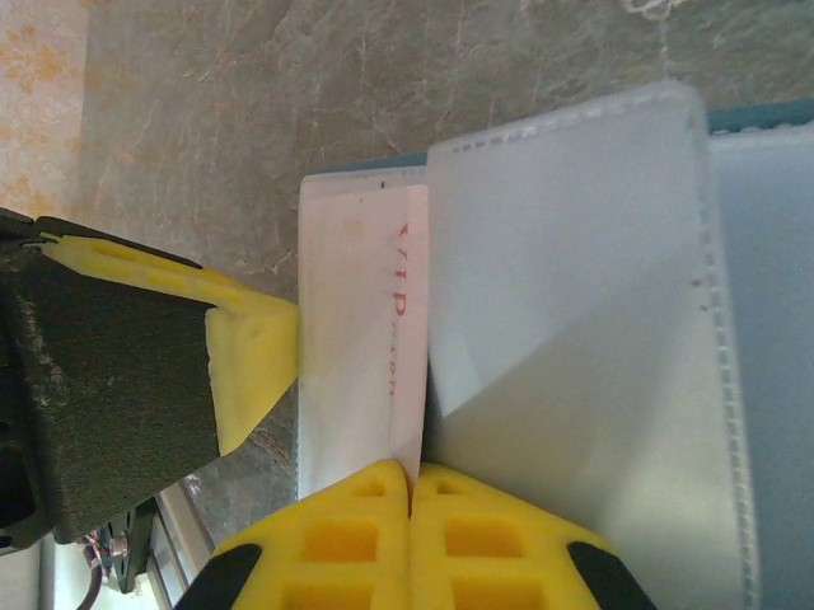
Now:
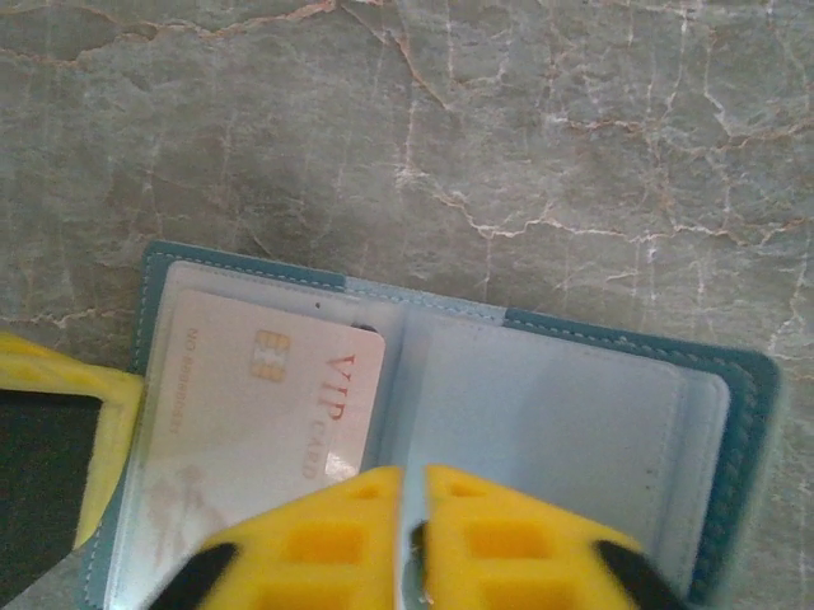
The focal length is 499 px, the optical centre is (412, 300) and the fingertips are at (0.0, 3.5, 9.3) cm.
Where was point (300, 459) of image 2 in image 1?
[384, 371]
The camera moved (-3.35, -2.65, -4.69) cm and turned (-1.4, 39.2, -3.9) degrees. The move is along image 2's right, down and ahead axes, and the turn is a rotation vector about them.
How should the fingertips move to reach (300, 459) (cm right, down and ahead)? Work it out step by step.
Match in image 1: (384, 371)
Lens distortion: small
With the camera's turn undone = (384, 371) rotated by (1.4, -39.2, 3.9) degrees = (-50, 363)
Disparity in x = -50 - 300 = -350 px
Pixels from centre = -50 - 412 = -462 px
Depth = (focal length * move right - pixels from centre * move ahead) / disparity = (499 * (-3.35) - (-462) * (-4.69)) / (-350) = (-1671.65 - 2166.78) / (-350) = -3838.43 / (-350) = 11.0 cm
Right of the camera = (x - centre x) * depth / focal length = (300 - 412) * 11.0 / 499 = -2.5 cm
Down from the camera = (y - centre y) * depth / focal length = (459 - 300) * 11.0 / 499 = 3.5 cm
Offset = (right, down, depth) - fingertips = (-2.5, 3.5, 11.0) - (0.0, 3.5, 9.3) = (-2.5, 0.0, 1.7) cm
Between the fingers? maybe
